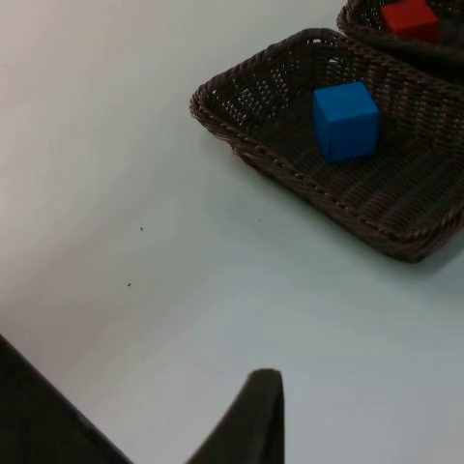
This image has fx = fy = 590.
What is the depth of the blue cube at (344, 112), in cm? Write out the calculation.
Real span ~ 7.0 cm
Opposite edges: (339, 85), (354, 159)
Span in the image = sqrt((354 - 339)**2 + (159 - 85)**2) = 76 px
Depth = focal length * real span / span in the image = 590 * 7.0 / 76 = 54.3 cm
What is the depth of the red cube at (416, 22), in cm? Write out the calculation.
Real span ~ 5.8 cm
Opposite edges: (383, 22), (438, 22)
Span in the image = 438 - 383 = 55 px
Depth = focal length * real span / span in the image = 590 * 5.8 / 55 = 62.2 cm
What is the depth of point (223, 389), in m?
0.43
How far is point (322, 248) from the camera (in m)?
0.52
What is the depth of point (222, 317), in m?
0.47
